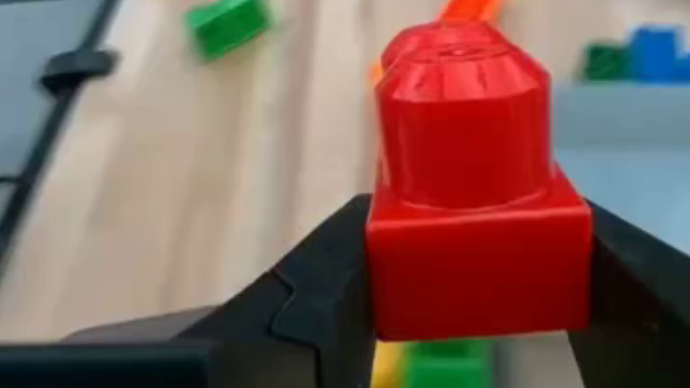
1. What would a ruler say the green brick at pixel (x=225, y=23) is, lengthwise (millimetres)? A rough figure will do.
63
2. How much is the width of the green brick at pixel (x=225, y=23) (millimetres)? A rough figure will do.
36
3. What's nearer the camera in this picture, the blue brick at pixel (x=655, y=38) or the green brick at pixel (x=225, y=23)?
blue brick
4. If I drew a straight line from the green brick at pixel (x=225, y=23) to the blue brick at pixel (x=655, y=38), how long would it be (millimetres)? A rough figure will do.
317
